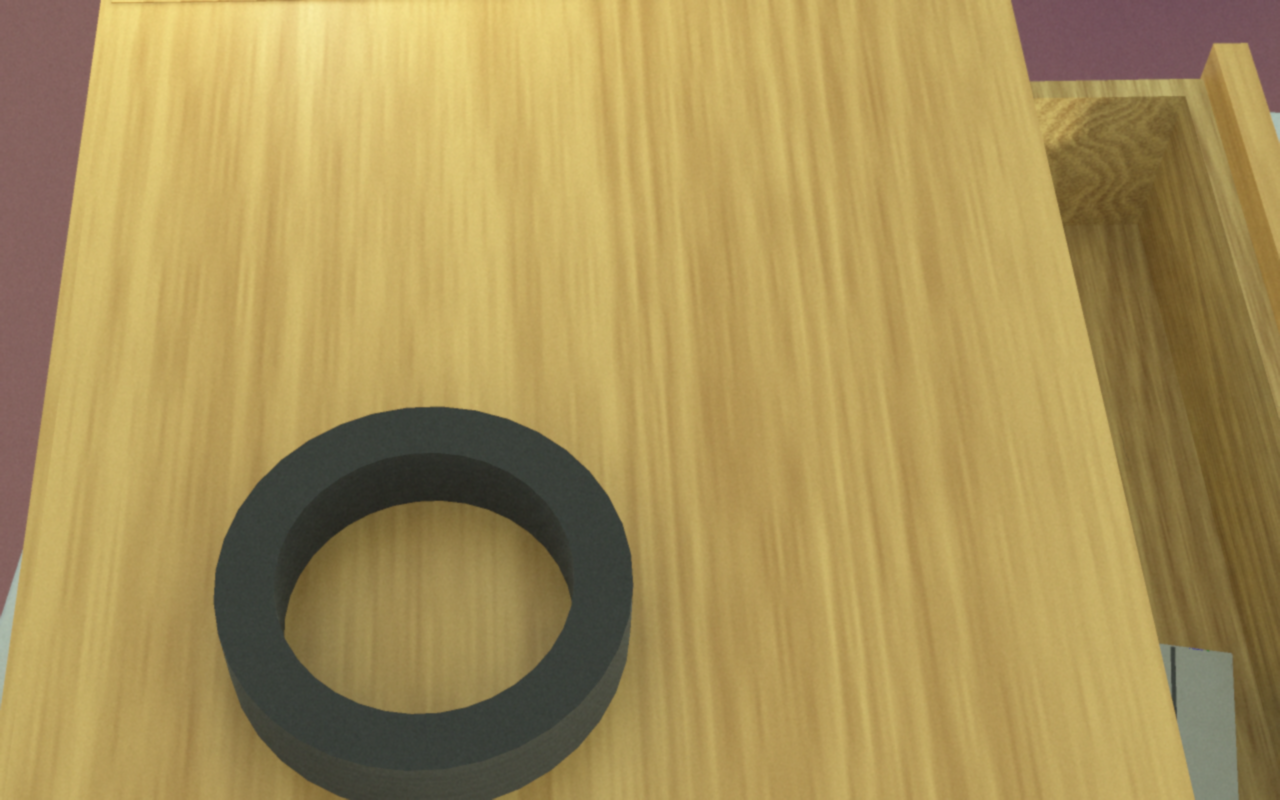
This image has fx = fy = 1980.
If you stretched a string from pixel x=171, y=385 straight to pixel x=815, y=735, how long would it be (millimetres)?
around 207 millimetres
Now find how far pixel x=1059, y=72 is from pixel x=619, y=447. Measure in millimetres.
around 1706 millimetres
Work out how far pixel x=171, y=385 is from the camera's viewpoint. Measure in millimetres.
around 564 millimetres
Is pixel x=184, y=101 nearer the camera than pixel x=1035, y=77 is?
yep
